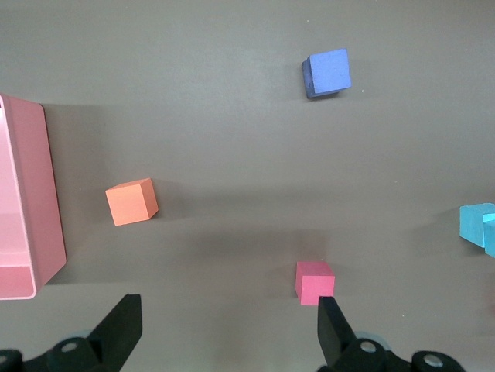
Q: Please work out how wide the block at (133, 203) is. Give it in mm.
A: Around 77mm.
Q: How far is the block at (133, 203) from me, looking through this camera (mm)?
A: Around 496mm.
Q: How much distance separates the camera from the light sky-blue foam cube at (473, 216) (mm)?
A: Around 548mm.
